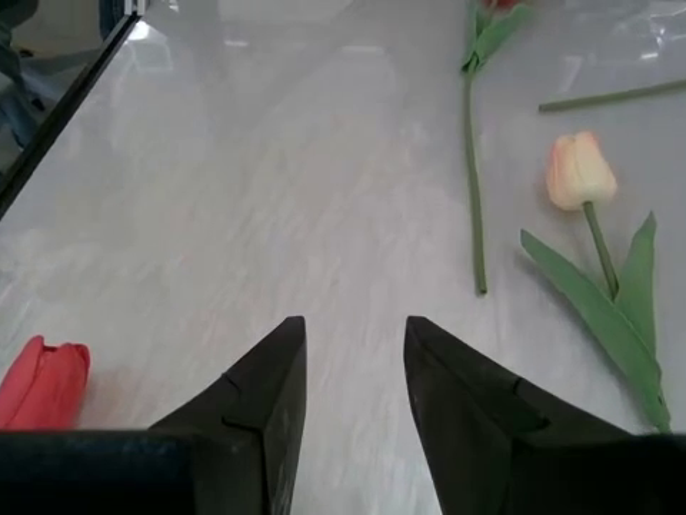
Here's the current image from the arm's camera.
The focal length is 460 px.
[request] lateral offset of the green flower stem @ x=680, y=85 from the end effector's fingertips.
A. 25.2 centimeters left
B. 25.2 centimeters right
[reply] B. 25.2 centimeters right
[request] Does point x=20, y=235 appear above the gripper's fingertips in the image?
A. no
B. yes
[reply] B. yes
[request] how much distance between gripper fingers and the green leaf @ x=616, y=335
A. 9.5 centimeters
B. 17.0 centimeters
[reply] B. 17.0 centimeters
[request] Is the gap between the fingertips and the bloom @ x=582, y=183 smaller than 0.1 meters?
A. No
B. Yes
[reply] A. No
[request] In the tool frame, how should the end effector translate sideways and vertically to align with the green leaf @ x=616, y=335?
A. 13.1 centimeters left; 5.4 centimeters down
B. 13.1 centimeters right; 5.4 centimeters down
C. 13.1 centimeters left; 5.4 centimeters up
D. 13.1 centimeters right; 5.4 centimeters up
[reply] B. 13.1 centimeters right; 5.4 centimeters down
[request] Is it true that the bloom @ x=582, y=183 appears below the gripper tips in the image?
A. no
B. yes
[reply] A. no
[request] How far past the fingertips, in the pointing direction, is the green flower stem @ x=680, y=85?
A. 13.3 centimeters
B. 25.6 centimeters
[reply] B. 25.6 centimeters
